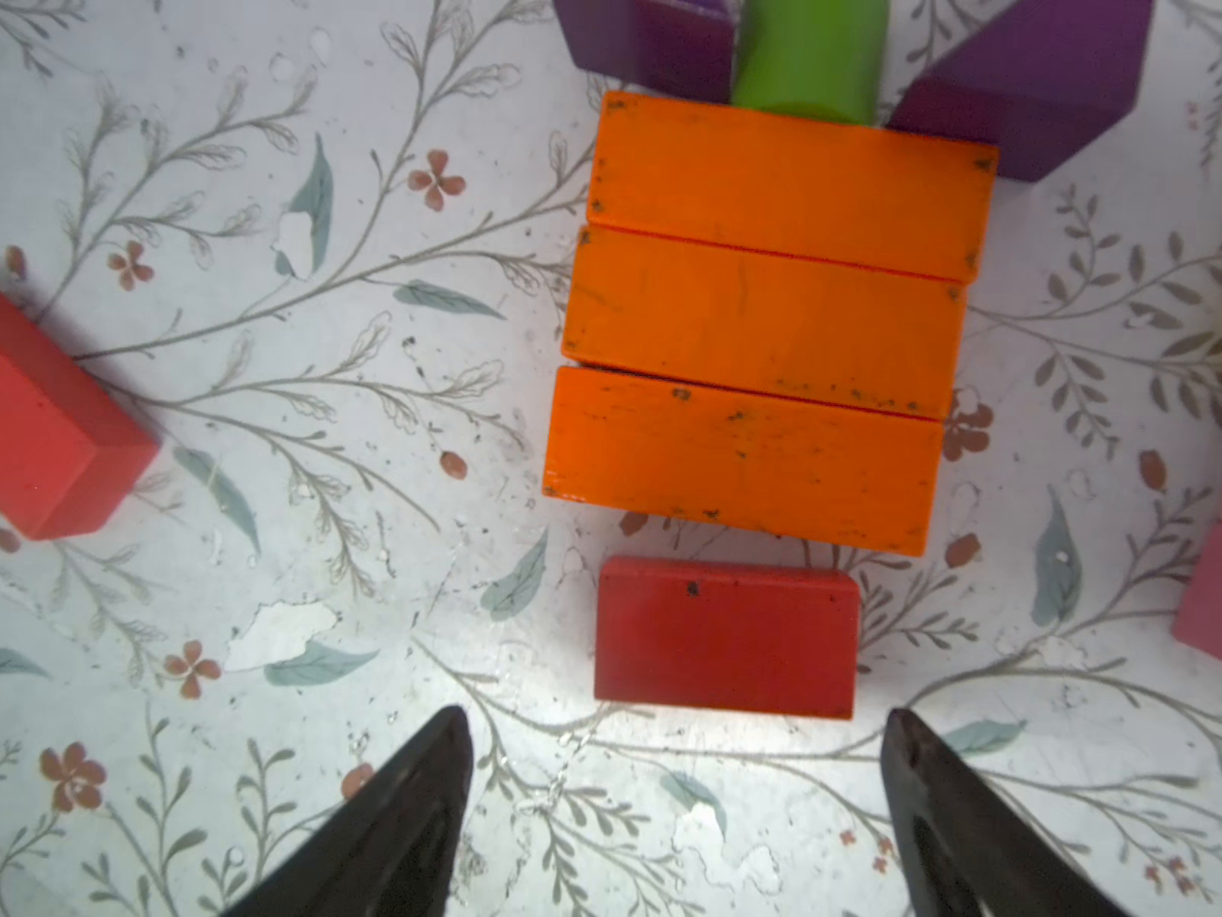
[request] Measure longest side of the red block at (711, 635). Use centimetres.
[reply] 6.0 cm
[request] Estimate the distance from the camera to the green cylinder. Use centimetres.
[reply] 11.2 cm
